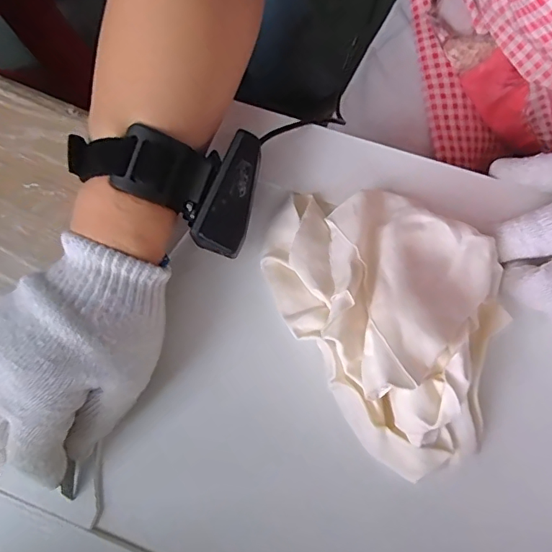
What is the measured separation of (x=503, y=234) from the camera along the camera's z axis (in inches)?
11.31

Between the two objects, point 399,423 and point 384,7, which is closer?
point 399,423

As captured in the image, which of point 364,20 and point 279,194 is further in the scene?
point 364,20

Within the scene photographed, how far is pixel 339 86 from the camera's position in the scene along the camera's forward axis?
3.383ft

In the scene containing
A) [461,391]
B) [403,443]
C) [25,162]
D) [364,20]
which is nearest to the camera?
[461,391]

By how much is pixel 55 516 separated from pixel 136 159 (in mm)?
218

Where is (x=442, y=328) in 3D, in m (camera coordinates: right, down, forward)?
(0.084, 0.026, 0.252)

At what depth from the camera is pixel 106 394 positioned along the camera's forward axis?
0.887ft

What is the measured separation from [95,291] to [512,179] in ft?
0.852

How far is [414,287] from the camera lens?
26.5 centimetres

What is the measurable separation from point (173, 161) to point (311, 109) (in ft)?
2.685

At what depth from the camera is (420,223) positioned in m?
0.294

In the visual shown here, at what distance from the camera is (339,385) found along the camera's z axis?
283mm

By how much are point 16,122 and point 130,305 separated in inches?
8.49

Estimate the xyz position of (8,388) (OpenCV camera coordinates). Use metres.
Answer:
(-0.132, 0.055, 0.248)

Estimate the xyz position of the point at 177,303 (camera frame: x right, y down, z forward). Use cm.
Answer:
(-6.3, 1.8, 32.4)

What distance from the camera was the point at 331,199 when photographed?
33.0 cm

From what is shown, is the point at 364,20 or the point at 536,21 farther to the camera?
the point at 364,20

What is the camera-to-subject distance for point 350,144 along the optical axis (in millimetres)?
332

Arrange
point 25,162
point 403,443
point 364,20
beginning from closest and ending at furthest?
point 403,443, point 25,162, point 364,20

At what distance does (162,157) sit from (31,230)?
6.42 inches

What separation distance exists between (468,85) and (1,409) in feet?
1.336

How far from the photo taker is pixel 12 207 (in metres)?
0.373
